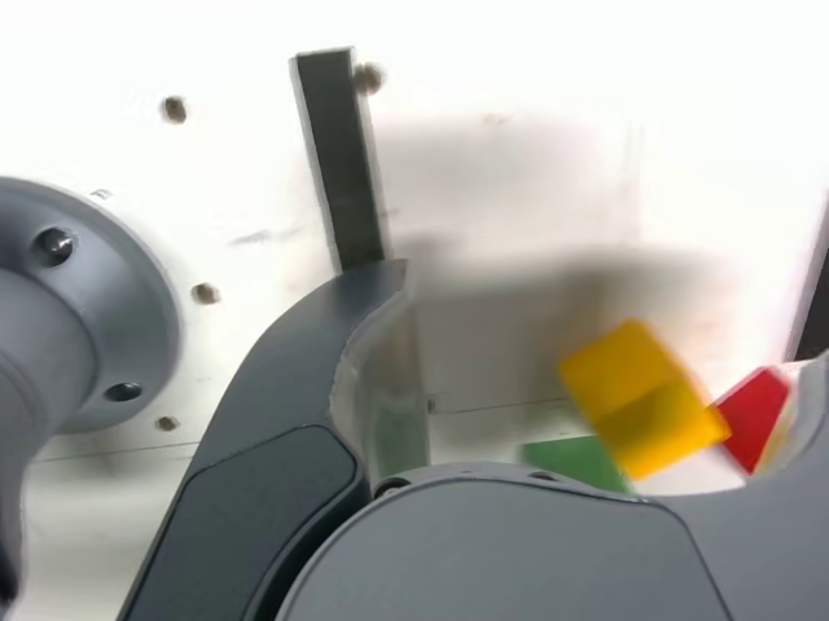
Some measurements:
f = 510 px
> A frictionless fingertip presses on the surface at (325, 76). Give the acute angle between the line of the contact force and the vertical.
0°
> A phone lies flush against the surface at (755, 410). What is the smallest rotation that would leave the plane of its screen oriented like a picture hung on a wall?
21°
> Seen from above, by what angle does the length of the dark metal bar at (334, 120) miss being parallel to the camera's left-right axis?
83°
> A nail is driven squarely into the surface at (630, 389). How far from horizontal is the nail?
17°
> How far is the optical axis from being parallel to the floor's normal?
28°
